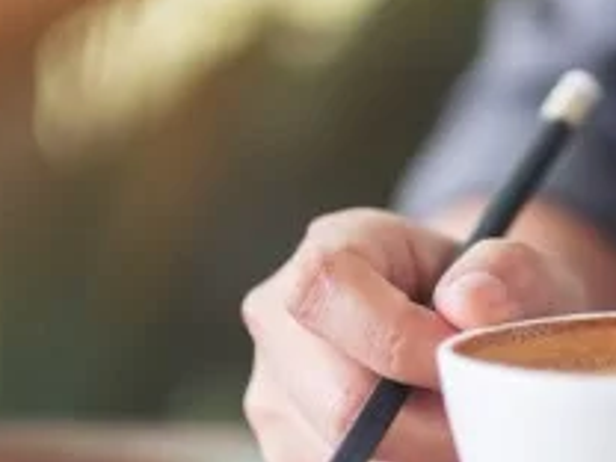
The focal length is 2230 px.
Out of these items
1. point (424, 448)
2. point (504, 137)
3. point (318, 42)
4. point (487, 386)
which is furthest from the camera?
point (318, 42)

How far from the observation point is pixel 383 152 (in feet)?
7.13

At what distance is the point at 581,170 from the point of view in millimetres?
1158

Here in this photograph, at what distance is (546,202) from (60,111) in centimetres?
120

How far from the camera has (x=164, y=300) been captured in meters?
2.23

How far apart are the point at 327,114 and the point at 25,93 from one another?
0.31 meters

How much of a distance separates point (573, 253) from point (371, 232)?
28 cm

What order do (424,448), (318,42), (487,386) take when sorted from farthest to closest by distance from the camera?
(318,42) > (424,448) > (487,386)

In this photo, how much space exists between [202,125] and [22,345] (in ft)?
1.01

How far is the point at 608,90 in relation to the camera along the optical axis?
1.26 m

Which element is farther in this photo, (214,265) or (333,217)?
(214,265)

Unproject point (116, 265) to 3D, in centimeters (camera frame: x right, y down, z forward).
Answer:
(-19, 3, 225)

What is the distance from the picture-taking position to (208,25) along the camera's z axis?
2214mm

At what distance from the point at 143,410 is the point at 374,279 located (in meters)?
1.56

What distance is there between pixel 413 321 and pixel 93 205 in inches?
60.9

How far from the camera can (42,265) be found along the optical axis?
89.7 inches

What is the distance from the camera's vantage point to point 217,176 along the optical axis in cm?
221

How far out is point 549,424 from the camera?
60 centimetres

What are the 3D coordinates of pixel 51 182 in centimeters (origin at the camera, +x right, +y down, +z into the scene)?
(-26, -5, 226)

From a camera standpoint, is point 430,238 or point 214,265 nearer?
point 430,238

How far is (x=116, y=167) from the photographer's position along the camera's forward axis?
2233 millimetres

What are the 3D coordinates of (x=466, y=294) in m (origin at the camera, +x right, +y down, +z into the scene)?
(0.05, 0.02, 0.73)

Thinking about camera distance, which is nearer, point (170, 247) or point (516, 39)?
point (516, 39)
